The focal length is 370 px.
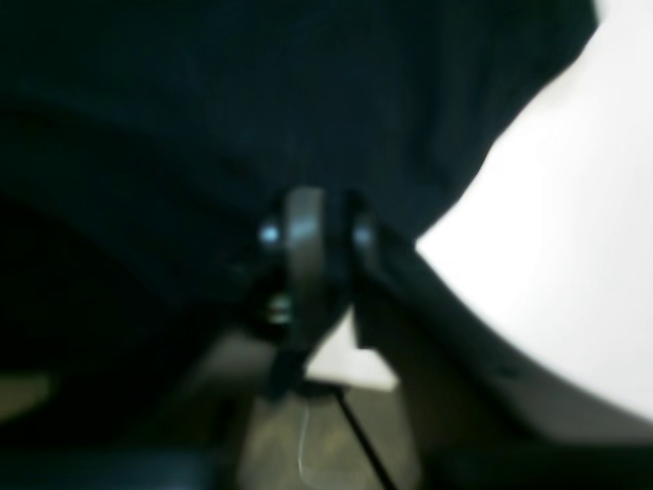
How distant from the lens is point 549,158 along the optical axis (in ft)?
0.583

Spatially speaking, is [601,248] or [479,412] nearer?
[479,412]

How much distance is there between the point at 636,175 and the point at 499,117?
0.102 metres

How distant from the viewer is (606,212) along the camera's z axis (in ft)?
0.640

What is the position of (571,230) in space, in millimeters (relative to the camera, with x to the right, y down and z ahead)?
(127, -8, 190)

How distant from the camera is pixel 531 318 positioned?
0.194m

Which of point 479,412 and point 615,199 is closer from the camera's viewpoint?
point 479,412

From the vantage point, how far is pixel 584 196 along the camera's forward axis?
0.618ft

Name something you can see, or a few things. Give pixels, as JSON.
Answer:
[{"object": "dark t-shirt", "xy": [166, 102]}]

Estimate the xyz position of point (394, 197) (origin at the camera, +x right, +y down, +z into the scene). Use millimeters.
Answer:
(28, -19, 150)

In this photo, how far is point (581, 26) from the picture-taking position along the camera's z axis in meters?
0.162

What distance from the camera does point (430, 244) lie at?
0.168m

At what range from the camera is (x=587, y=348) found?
21.1 centimetres

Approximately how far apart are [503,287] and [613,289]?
0.258ft

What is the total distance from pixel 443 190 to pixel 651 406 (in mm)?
227

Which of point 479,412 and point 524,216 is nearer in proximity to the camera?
point 479,412

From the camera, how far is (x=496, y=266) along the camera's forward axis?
181 mm

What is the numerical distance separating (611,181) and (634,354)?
0.113m
